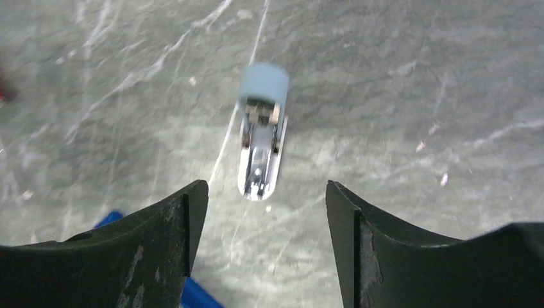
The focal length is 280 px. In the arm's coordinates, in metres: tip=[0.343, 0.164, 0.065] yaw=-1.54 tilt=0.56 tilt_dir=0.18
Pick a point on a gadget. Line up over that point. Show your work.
Gadget: at (259, 147)
Going straight down, the gripper lands at: (274, 161)
Gap right in the picture ≈ -0.009 m
Gap up in the picture ≈ 0.011 m
Picture right, in the arm's axes = (cos(yaw), sin(yaw)) = (cos(-1.54), sin(-1.54)) = (0.031, -1.000)
Picture up, in the arm's axes = (-sin(yaw), cos(yaw)) = (1.000, 0.031)
Move = gap right * picture right + gap up * picture up = -0.009 * (0.031, -1.000) + 0.011 * (1.000, 0.031) = (0.011, 0.009) m
Target = tip + move = (0.343, 0.164) + (0.011, 0.009) = (0.354, 0.173) m
Distance to move = sqrt(0.011^2 + 0.009^2) = 0.014 m
Lined up already (within 0.02 m)? 0.014 < 0.02, so yes
